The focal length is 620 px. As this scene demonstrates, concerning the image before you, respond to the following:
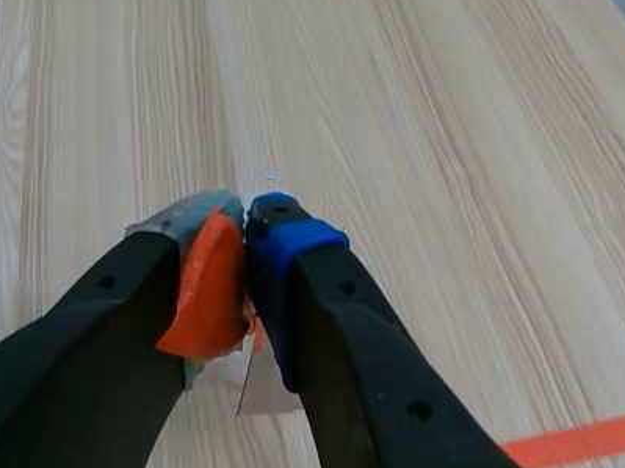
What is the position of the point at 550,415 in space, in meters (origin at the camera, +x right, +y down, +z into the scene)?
(0.152, 0.116, 0.399)

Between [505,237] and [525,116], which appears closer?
[505,237]

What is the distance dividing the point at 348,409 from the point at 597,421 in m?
0.380

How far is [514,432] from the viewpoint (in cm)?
39.3

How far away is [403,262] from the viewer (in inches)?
17.71

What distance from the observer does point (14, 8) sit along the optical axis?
578 millimetres

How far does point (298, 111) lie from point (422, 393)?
46.3 cm

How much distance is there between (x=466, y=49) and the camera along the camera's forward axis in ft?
1.825

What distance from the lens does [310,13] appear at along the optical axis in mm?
577

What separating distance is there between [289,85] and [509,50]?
207 millimetres

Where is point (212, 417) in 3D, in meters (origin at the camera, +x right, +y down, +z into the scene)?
(-0.064, 0.116, 0.393)

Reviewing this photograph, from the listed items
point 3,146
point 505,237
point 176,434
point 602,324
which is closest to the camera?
point 176,434

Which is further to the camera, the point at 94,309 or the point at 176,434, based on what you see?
the point at 176,434

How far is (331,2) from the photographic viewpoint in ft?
1.918

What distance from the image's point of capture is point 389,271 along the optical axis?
0.446 meters

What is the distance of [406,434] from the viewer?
0.213ft

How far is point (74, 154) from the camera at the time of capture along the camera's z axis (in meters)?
0.490

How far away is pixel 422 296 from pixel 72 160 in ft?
0.962

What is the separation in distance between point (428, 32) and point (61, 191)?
354 millimetres

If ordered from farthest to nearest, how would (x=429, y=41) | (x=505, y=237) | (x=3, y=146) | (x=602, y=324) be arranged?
1. (x=429, y=41)
2. (x=3, y=146)
3. (x=505, y=237)
4. (x=602, y=324)

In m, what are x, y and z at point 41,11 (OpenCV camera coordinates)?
(-0.263, -0.215, 0.576)

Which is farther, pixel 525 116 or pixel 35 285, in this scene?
pixel 525 116
